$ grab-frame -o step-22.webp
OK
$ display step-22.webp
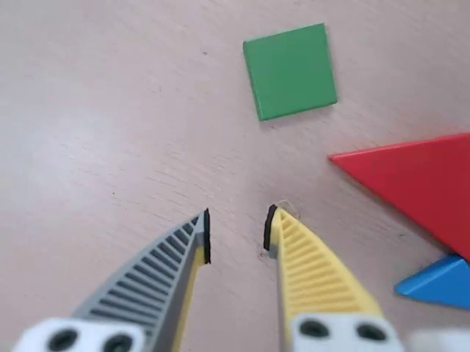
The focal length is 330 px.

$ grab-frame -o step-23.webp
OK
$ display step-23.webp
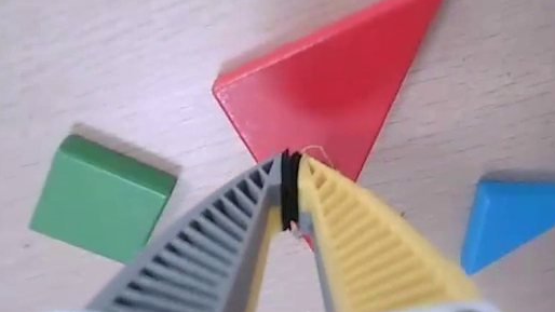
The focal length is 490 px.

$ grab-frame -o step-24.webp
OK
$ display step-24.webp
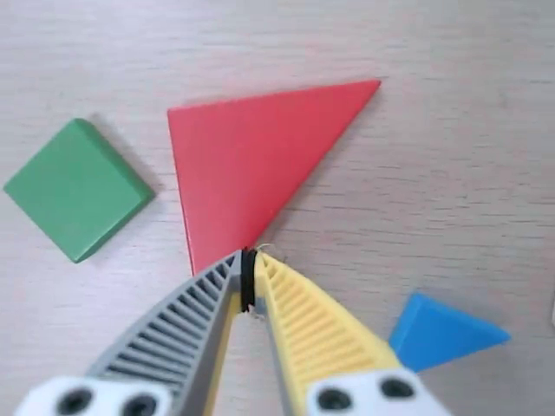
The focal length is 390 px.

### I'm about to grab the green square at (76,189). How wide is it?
3.7 cm

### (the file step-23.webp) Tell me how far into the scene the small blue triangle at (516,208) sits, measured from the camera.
15.2 cm

